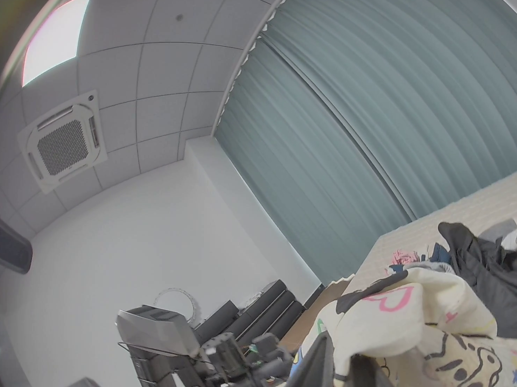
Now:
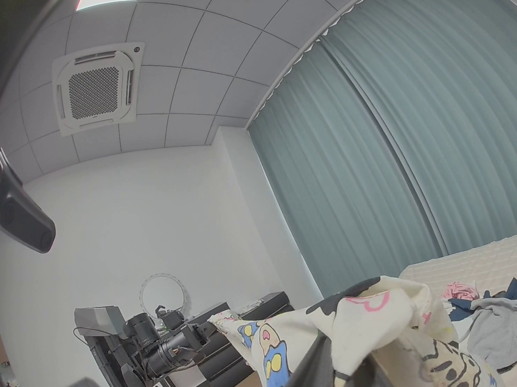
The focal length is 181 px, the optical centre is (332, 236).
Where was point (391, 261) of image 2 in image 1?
[368, 234]
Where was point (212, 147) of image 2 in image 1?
[185, 160]
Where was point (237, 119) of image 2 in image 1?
[201, 129]
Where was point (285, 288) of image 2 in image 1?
[280, 276]
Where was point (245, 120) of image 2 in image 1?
[209, 128]
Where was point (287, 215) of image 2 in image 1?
[268, 209]
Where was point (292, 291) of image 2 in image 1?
[287, 278]
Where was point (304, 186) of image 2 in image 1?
[277, 180]
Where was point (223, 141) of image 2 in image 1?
[193, 153]
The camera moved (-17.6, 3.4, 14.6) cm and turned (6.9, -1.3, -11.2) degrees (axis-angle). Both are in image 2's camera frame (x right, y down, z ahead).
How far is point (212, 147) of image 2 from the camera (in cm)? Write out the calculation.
Same point in image 1: (185, 160)
Lens distortion: too large to triangulate
Estimated depth ≈ 223.3 cm
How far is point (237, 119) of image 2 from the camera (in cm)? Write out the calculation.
Same point in image 1: (201, 129)
Lens distortion: too large to triangulate
Estimated depth ≈ 208.8 cm
